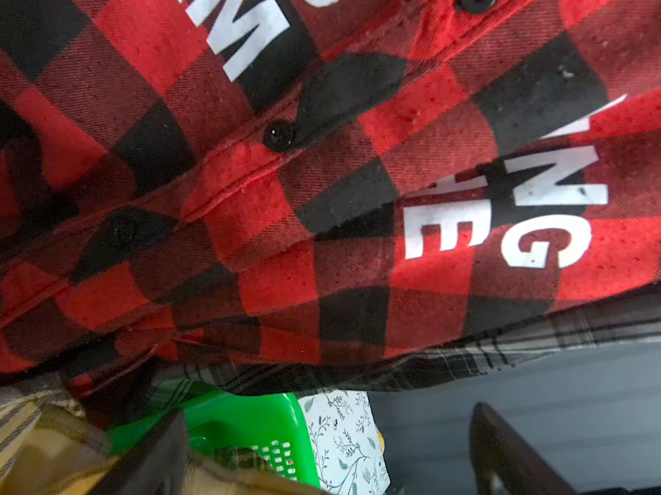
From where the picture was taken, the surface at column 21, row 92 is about 15.0 centimeters away.
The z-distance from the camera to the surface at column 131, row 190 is 17.6 centimeters.
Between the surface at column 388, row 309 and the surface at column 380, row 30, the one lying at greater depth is the surface at column 388, row 309.
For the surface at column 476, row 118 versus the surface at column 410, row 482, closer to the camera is the surface at column 476, row 118.
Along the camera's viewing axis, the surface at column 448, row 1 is 11.2 centimeters out.
